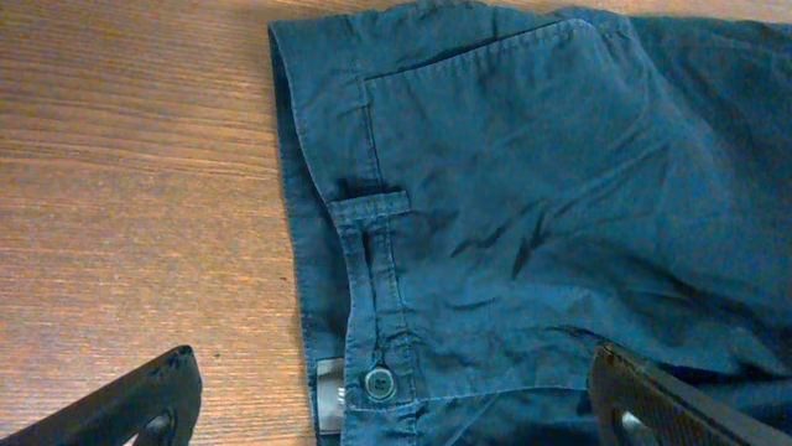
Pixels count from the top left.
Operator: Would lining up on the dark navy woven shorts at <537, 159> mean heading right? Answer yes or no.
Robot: Yes.
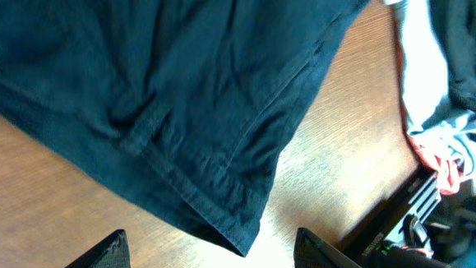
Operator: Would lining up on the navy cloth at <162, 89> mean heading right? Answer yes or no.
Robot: No.
